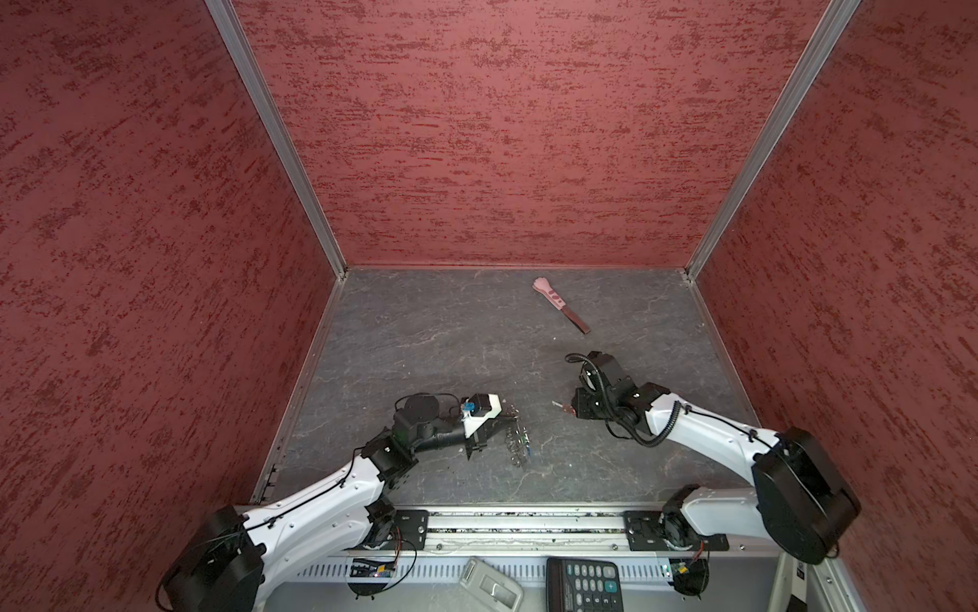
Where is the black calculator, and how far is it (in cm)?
(572, 585), 67.6 cm
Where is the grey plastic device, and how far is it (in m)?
(498, 589), 0.683 m
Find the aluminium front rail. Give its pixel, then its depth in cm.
(453, 531), 76.4 cm
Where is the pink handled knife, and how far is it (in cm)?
(541, 284), 115.3 cm
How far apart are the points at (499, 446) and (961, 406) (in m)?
0.78
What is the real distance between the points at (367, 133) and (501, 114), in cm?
33.9
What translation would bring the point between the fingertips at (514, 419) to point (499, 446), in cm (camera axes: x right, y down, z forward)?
-2.8, 10.9, 14.4
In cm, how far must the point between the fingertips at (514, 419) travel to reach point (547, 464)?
19.9
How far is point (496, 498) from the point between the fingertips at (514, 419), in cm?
21.2
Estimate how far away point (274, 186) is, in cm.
92.9
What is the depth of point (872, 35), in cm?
68.2
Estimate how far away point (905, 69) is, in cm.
62.3
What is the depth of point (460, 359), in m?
1.02
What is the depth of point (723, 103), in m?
0.86
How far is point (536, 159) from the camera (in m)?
0.97
